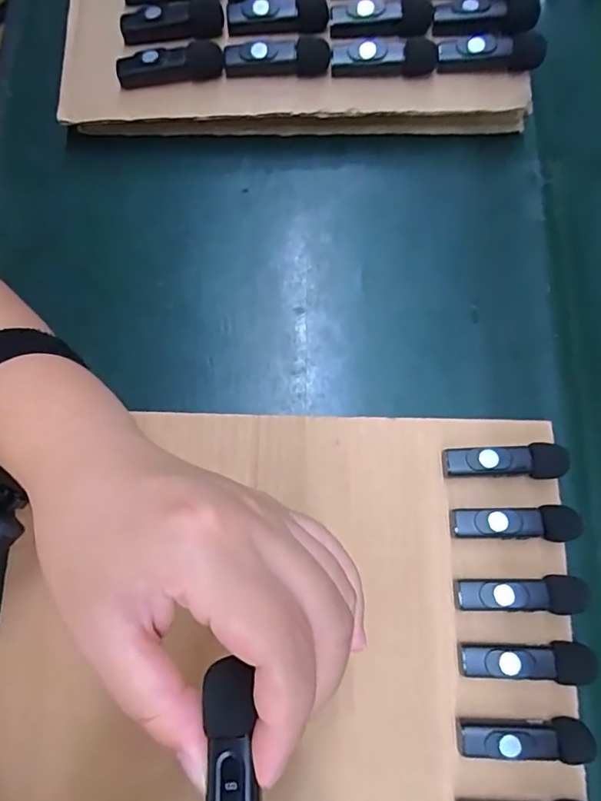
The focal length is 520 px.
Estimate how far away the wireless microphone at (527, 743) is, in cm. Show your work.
Opposite edges: (457, 741), (595, 741)
Actual span across the view: about 6.7 cm
Apparent span = 595 - 457 = 138 px
Distance from the camera = focal length * actual span / apparent span = 520 * 6.7 / 138 = 25.2 cm
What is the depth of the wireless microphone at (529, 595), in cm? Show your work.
Opposite edges: (455, 595), (588, 595)
Actual span across the view: about 6.8 cm
Apparent span = 588 - 455 = 133 px
Distance from the camera = focal length * actual span / apparent span = 520 * 6.8 / 133 = 26.6 cm
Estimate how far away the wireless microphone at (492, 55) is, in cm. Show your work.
Opposite edges: (437, 57), (546, 49)
Actual span across the view: about 6.6 cm
Apparent span = sqrt((546 - 437)^2 + (57 - 49)^2) = 109 px
Distance from the camera = focal length * actual span / apparent span = 520 * 6.6 / 109 = 31.5 cm
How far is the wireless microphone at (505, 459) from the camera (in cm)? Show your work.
Opposite edges: (442, 460), (569, 460)
Actual span across the view: about 6.9 cm
Apparent span = 569 - 442 = 127 px
Distance from the camera = focal length * actual span / apparent span = 520 * 6.9 / 127 = 28.3 cm
